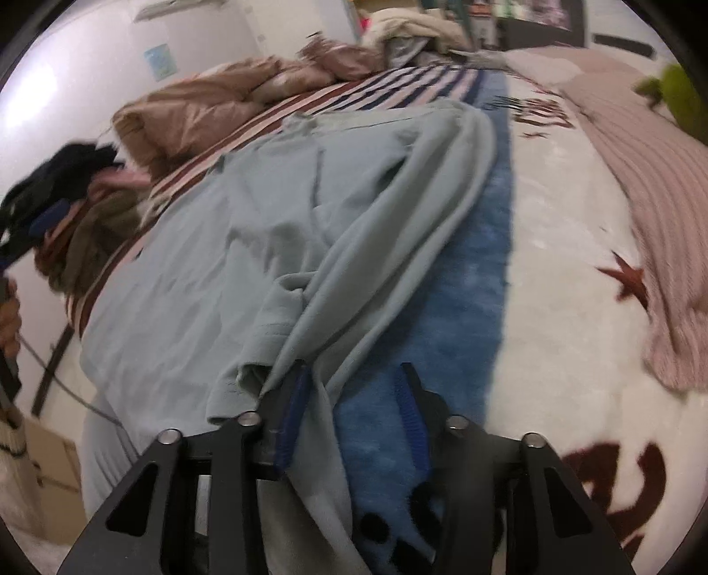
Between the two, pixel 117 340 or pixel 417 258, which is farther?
pixel 117 340

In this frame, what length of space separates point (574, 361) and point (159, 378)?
0.246m

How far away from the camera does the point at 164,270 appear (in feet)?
0.772

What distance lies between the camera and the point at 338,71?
74.8 cm

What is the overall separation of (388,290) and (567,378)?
10.4 centimetres

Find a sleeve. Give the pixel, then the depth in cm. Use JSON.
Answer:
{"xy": [398, 230], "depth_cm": 15.5}

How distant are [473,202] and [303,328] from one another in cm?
15.5

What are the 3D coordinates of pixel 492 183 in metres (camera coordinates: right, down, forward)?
(0.122, -0.098, 0.189)

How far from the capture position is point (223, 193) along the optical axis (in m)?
0.298

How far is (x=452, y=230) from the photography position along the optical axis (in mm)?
166

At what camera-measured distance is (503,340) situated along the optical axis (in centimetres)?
11.5

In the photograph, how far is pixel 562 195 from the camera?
0.159m

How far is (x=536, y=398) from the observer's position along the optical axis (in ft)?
0.302

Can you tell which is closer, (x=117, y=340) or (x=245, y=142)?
(x=117, y=340)

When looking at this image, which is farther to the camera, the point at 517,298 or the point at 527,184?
the point at 527,184

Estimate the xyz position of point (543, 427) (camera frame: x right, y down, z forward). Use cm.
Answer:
(8.3, 5.4, 8.3)

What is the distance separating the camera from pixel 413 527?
3.02 inches

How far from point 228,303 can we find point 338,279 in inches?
3.06
